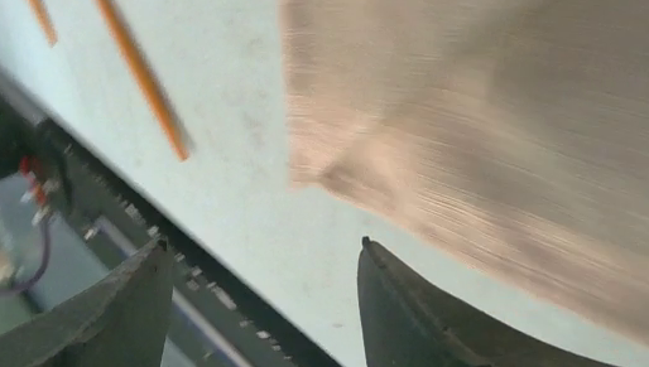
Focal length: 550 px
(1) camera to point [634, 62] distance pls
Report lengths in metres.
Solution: 0.120
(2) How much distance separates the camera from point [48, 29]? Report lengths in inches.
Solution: 13.4
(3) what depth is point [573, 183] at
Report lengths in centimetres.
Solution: 14.0
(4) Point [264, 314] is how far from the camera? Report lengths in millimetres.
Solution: 303
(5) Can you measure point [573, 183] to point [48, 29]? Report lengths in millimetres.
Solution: 331
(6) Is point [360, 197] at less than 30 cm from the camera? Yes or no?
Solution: Yes.
